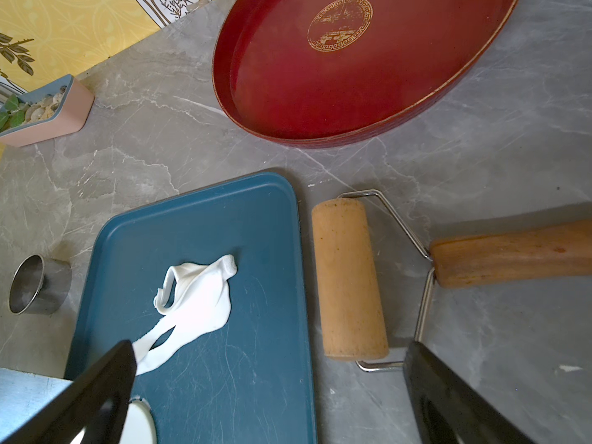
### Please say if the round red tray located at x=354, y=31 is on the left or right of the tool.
right

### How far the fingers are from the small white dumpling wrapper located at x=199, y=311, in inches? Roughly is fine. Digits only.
7

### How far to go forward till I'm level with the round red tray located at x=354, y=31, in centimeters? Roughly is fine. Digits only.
27

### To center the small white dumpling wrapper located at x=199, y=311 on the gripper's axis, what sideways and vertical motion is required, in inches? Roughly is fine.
2 left, 4 down

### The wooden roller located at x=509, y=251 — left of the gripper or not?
No.

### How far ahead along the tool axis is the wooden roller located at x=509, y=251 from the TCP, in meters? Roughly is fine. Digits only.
0.07

